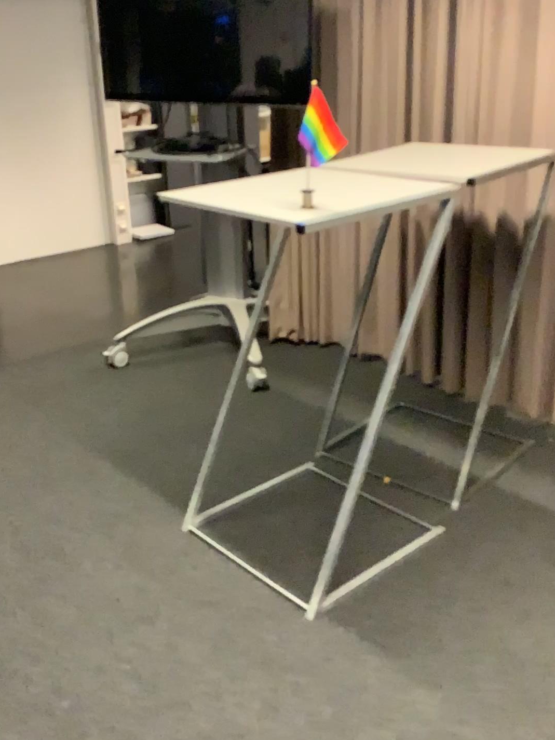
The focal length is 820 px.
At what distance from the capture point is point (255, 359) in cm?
260

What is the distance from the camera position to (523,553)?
2.52 metres

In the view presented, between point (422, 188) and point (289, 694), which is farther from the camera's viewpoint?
point (422, 188)

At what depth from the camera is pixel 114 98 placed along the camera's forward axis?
3.73m

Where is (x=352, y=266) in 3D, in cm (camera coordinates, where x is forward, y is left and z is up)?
(395, -36, 50)

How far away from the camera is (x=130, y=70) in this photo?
3738 mm

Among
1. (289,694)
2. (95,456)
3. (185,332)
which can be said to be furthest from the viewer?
(185,332)

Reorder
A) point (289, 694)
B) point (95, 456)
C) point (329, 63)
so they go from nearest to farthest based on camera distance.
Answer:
1. point (289, 694)
2. point (95, 456)
3. point (329, 63)

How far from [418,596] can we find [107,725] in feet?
2.97

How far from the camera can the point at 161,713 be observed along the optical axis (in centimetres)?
197

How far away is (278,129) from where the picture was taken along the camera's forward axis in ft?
12.9

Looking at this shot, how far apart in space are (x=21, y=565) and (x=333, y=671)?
1.02 meters

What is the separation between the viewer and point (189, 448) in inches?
127

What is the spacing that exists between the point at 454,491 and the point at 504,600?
579mm

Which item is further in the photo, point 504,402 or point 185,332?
point 185,332

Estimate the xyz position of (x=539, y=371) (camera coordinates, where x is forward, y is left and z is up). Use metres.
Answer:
(3.20, -1.00, 0.00)

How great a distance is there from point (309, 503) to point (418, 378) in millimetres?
1053

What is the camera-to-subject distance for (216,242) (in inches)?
163

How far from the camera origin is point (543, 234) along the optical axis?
9.94 feet

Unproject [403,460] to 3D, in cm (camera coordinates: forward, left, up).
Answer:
(306, -46, -33)

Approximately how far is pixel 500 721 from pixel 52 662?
110cm

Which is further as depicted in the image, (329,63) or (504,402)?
(329,63)

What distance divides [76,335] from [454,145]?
7.41 ft
